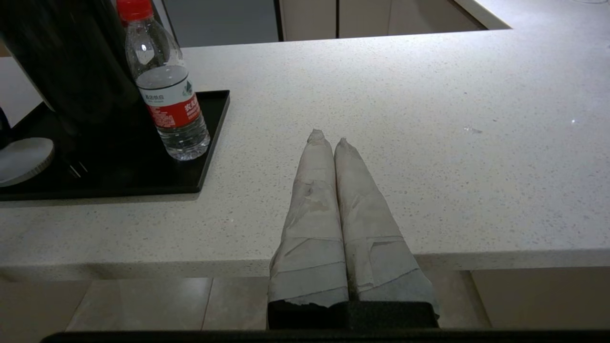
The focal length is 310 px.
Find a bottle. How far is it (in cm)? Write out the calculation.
Position in the image: (159, 73)
Endpoints: (137, 86), (186, 68)
Apparent size = √((186 - 137)² + (86 - 68)²) = 52 px
True size ≈ 6.1 cm
Depth = focal length × true size / apparent size = 310 × 6.1 / 52 = 36.4 cm
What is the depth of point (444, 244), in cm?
32.4
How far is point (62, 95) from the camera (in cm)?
40.0
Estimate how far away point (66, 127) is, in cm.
44.0
